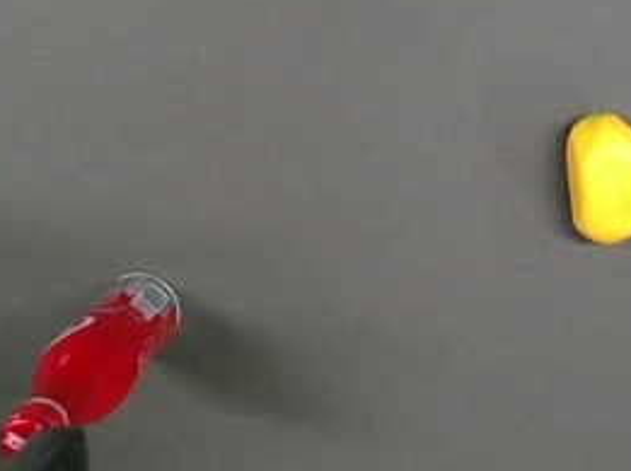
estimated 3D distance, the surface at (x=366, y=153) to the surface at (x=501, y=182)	9 cm.
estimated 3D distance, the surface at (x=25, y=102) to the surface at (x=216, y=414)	24 cm.
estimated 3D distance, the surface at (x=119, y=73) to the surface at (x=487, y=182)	25 cm.
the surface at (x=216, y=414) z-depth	66 cm.
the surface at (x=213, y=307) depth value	64 cm.
